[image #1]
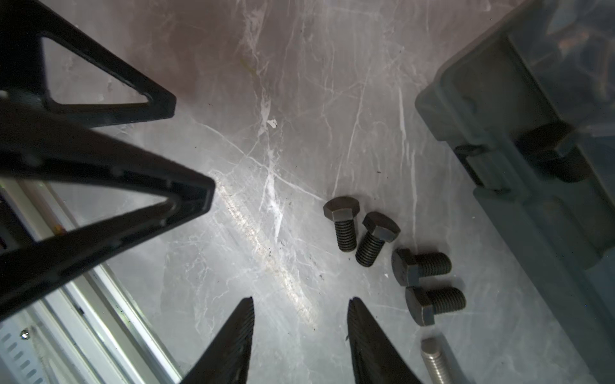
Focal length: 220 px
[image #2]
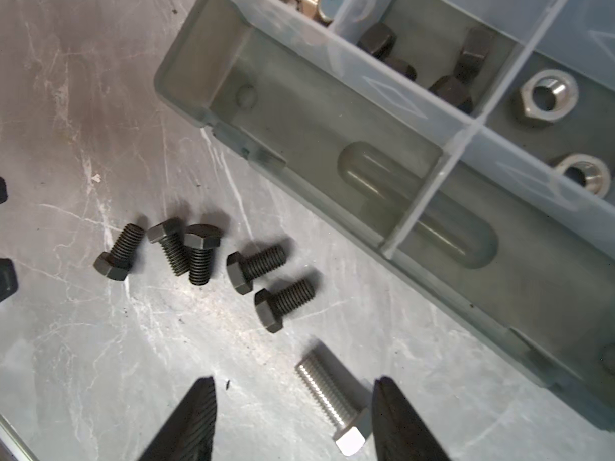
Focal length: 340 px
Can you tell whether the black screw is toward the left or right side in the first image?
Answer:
right
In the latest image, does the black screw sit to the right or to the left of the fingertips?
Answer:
left
